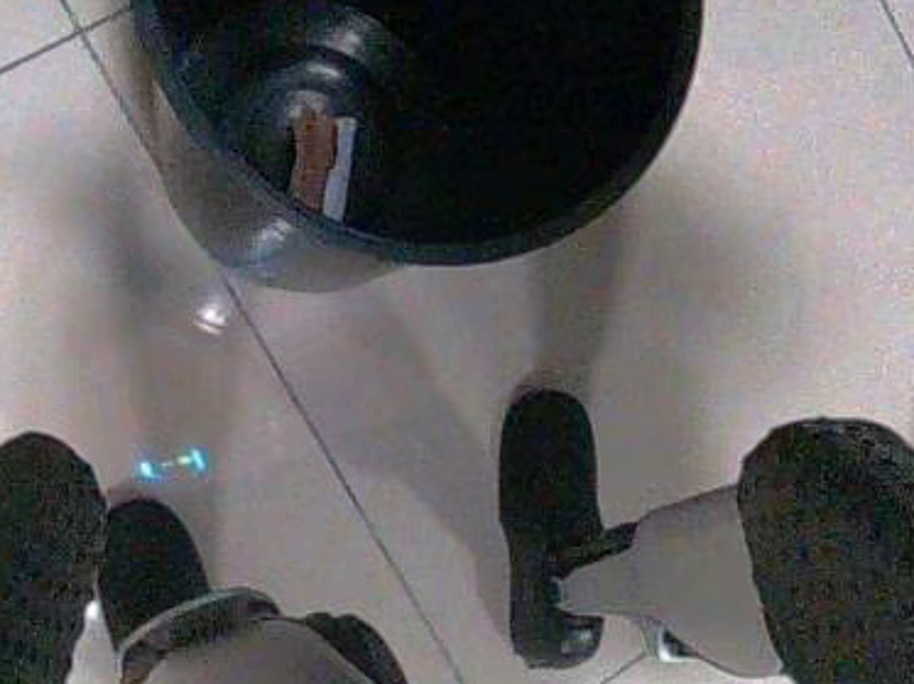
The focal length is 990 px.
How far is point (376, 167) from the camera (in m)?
0.651
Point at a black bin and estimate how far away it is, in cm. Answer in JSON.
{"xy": [420, 25], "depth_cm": 63.6}
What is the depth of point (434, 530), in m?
0.667
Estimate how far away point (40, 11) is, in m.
0.608
